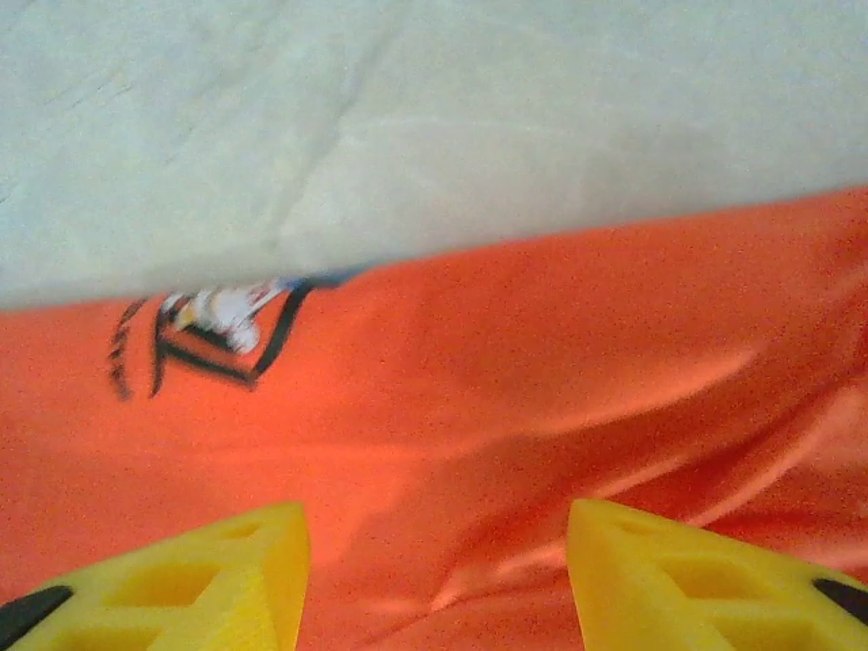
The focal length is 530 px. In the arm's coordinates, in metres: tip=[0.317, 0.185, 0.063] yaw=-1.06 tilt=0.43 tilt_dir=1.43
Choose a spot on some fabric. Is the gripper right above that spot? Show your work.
Fabric: pixel (667, 369)
Going straight down, the gripper lands at: (483, 452)
Error right in the picture ≈ 0.038 m
Error up in the picture ≈ 0.023 m
Picture right, in the arm's axes = (cos(yaw), sin(yaw)) = (cos(-1.06), sin(-1.06)) = (0.489, -0.872)
Picture up, in the arm's axes = (-sin(yaw), cos(yaw)) = (0.872, 0.489)
Move = error right × picture right + error up × picture up = 0.038 × (0.489, -0.872) + 0.023 × (0.872, 0.489) = (0.039, -0.022) m
New position = tip + move = (0.317, 0.185) + (0.039, -0.022) = (0.356, 0.163) m
Distance to move = √(0.039² + (-0.022)²) = 0.045 m
Lined up (within 0.02 m)? 0.045 ≥ 0.02, so no
